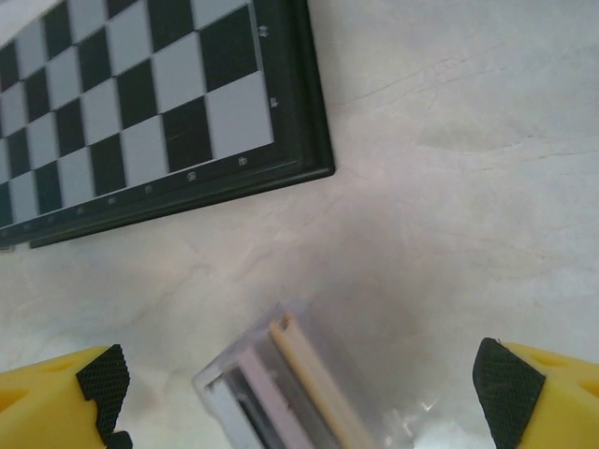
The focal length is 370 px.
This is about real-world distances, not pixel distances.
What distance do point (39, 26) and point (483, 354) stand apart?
387mm

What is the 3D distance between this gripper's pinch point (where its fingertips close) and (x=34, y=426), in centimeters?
5.5

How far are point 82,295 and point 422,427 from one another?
317 mm

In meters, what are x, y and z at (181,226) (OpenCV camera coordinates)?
(-0.089, 0.001, 0.287)

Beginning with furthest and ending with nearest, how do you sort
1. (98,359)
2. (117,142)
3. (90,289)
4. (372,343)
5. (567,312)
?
(90,289) > (117,142) > (372,343) > (567,312) > (98,359)

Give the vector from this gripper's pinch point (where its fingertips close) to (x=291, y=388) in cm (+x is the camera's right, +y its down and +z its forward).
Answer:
(-0.3, 4.3, 8.2)

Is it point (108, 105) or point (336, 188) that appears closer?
point (336, 188)

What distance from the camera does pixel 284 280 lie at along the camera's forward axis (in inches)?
9.60

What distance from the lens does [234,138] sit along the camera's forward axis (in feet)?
0.686

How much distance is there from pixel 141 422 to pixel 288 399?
213 mm

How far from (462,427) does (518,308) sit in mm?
72

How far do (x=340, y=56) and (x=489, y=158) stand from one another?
10.5 cm

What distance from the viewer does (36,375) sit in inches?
2.91

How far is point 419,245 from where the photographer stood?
20.2cm

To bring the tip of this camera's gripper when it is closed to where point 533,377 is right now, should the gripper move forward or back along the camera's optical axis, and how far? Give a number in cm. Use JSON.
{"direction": "back", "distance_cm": 2.1}

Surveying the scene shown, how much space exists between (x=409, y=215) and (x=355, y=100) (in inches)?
2.95

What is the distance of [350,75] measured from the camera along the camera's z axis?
217mm

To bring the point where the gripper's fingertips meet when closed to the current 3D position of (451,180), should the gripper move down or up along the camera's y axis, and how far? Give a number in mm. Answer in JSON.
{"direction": "up", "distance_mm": 59}

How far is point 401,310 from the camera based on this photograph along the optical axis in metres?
0.208

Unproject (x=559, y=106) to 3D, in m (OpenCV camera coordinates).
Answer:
(0.123, -0.056, 0.170)

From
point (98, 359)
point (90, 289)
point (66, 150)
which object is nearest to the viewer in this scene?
point (98, 359)

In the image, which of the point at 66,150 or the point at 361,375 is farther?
the point at 66,150

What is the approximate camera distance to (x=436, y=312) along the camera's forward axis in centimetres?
19.9

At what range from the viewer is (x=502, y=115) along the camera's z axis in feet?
0.593

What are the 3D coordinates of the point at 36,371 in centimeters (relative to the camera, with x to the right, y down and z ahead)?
(-5.4, 3.0, 7.6)

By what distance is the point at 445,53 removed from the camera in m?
0.192

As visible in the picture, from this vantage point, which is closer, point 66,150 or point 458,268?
point 458,268
